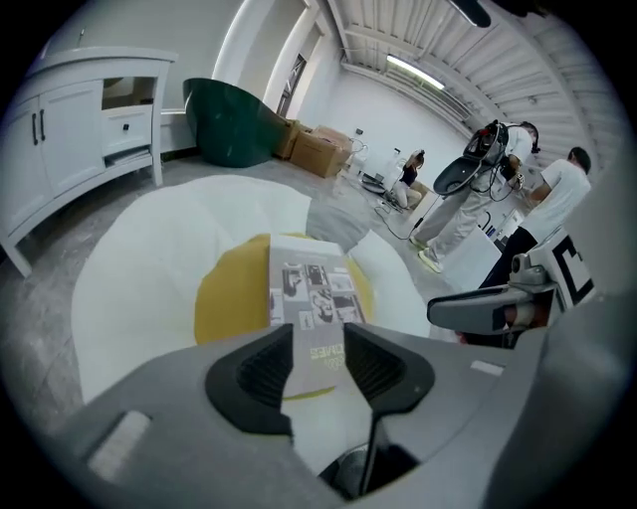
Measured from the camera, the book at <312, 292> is twenty-four centimetres away.
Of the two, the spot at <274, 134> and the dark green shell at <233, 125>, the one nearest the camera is the dark green shell at <233, 125>.
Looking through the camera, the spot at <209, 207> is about thirty-six centimetres away.
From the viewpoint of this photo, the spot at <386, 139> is three hundred thirteen centimetres away.
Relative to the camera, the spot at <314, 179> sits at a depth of one hundred sixty-seven centimetres.
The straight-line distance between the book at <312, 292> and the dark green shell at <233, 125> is one hundred thirty centimetres.
